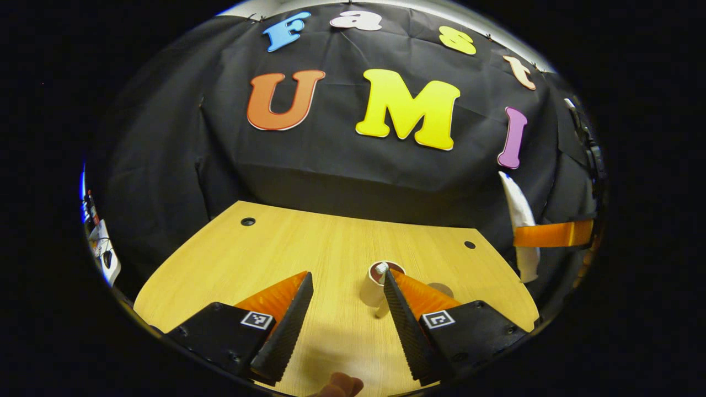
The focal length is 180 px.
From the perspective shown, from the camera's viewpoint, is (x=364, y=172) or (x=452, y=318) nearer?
(x=452, y=318)

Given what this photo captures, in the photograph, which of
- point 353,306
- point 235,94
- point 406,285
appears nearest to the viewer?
point 406,285

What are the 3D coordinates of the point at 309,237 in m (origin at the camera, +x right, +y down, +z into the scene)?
(-0.128, 0.121, 0.510)

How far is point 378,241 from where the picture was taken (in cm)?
55.0

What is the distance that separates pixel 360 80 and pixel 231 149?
1.801 feet

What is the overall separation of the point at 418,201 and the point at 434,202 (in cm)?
7.1

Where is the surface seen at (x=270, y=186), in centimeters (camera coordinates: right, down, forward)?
(-30.5, -6.8, 61.3)

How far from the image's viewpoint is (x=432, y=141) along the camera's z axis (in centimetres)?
52.4

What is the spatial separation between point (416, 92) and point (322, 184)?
504 millimetres

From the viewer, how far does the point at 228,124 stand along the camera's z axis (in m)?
0.485

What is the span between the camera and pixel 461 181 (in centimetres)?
56.6

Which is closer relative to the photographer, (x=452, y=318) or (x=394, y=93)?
(x=452, y=318)

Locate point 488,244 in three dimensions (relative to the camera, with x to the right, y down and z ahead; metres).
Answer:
(0.594, 0.210, 0.576)

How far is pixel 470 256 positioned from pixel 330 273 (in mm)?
493

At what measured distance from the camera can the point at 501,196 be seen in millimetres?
575

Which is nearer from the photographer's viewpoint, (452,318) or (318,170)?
(452,318)

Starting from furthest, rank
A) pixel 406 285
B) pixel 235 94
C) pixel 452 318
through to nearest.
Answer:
pixel 235 94, pixel 406 285, pixel 452 318

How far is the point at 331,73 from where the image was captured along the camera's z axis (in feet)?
1.525

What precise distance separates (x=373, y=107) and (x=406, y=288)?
580 millimetres

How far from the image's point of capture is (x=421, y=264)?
46.2 cm

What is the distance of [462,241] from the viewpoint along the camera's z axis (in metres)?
0.596

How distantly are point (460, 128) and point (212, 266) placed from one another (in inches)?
35.06

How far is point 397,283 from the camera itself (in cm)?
12.2
